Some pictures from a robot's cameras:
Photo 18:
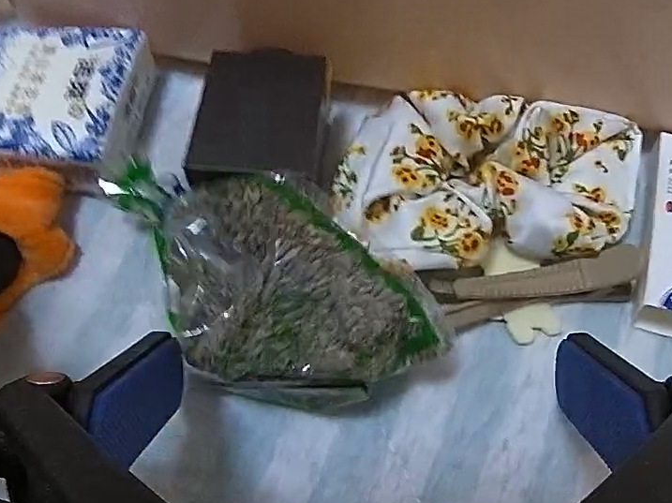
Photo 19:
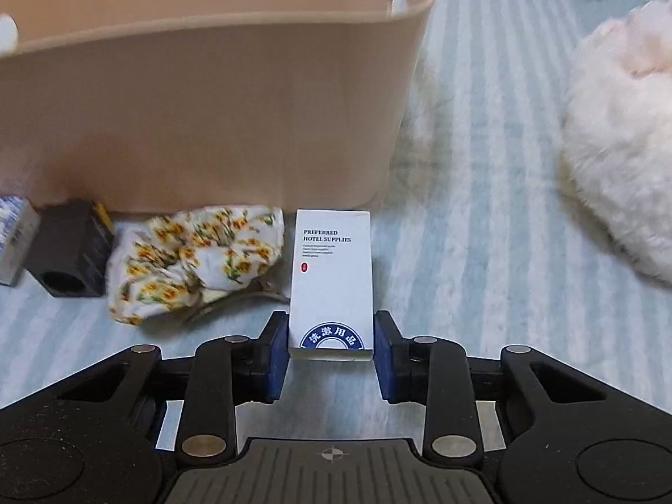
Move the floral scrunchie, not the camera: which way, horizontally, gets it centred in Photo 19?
right
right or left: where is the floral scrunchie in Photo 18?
right
